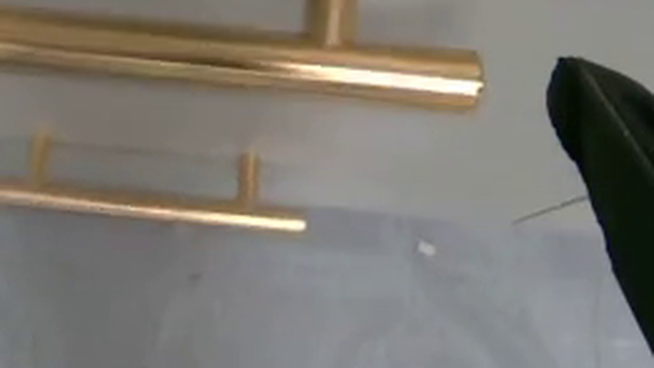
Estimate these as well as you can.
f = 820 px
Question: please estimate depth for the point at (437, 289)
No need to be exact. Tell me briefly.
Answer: Estimated at 60 cm.

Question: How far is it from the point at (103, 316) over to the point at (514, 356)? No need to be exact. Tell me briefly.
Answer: Just about 28 cm.

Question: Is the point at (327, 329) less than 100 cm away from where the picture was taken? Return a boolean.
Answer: True

